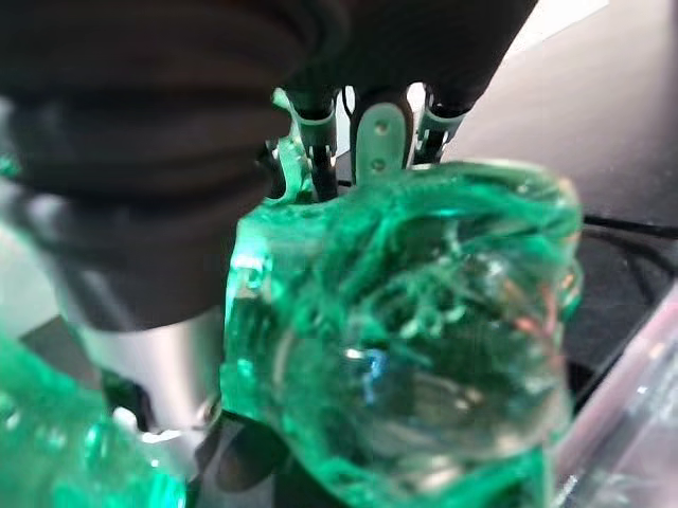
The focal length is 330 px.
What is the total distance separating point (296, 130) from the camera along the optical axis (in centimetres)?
14.4

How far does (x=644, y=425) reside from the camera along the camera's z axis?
0.328 ft

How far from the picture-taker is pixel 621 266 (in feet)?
0.454

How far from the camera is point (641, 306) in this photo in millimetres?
124

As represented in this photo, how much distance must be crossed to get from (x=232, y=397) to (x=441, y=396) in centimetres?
7.3

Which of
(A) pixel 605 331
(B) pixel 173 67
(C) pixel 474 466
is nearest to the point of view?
(B) pixel 173 67

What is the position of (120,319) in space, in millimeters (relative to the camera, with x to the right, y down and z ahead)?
(-38, 9, 63)

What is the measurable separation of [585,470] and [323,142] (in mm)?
145

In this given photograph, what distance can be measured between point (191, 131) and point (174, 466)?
0.262ft

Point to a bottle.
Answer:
(413, 327)

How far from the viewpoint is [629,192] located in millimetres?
173

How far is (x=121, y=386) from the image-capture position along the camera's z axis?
7.2 cm

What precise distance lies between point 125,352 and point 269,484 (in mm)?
74

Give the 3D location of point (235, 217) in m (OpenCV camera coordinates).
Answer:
(-0.017, -0.010, 0.064)

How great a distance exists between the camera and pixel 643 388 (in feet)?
0.349

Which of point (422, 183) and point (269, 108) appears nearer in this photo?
point (269, 108)

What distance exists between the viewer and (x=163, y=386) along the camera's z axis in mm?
73
